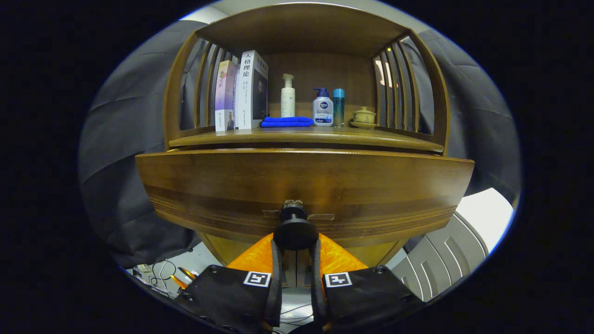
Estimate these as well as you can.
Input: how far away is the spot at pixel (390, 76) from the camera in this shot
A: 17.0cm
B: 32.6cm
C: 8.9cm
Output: B: 32.6cm
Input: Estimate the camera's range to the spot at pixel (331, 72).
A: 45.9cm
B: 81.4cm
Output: A: 45.9cm
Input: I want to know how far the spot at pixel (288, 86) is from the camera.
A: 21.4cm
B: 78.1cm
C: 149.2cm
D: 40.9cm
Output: D: 40.9cm
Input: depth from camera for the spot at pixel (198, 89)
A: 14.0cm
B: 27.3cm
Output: B: 27.3cm
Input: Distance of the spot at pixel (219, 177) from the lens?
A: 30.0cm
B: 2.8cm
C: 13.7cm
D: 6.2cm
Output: C: 13.7cm
